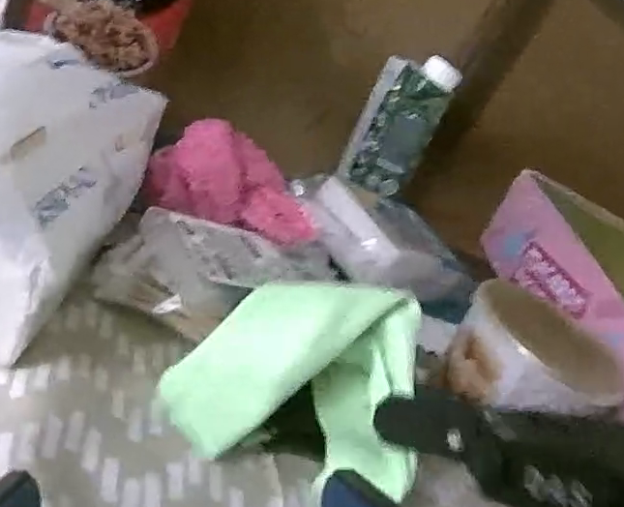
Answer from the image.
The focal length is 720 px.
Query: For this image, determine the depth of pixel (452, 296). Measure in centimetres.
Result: About 41.5 centimetres from the camera.
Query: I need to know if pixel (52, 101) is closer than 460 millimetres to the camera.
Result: yes
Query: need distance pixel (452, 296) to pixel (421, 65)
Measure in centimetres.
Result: I get 21.4 centimetres.
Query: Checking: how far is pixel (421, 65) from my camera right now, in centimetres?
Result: I'd say 54.5 centimetres.
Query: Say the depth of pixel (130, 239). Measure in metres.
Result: Roughly 0.270 metres from the viewpoint.
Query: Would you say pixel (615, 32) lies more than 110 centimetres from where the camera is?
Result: no
